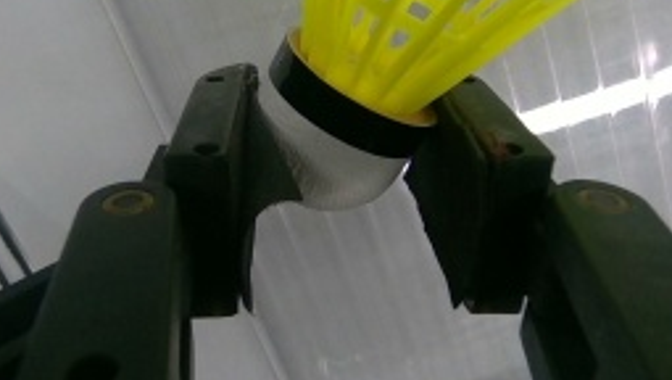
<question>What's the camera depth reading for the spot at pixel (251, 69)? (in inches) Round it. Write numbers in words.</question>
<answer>Five inches.</answer>
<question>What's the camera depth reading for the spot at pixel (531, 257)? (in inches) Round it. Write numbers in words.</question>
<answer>Three inches.</answer>
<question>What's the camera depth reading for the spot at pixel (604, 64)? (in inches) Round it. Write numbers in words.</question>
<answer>Five inches.</answer>
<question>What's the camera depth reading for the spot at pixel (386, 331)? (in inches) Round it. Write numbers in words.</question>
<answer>Six inches.</answer>
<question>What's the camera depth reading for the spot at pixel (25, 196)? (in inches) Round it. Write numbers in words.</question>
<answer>Five inches.</answer>
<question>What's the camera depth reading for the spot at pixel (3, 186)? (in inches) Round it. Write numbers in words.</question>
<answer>Five inches.</answer>
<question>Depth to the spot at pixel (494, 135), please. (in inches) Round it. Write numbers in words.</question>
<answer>Three inches.</answer>
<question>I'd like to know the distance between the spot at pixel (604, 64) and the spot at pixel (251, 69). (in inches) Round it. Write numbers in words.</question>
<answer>Three inches.</answer>
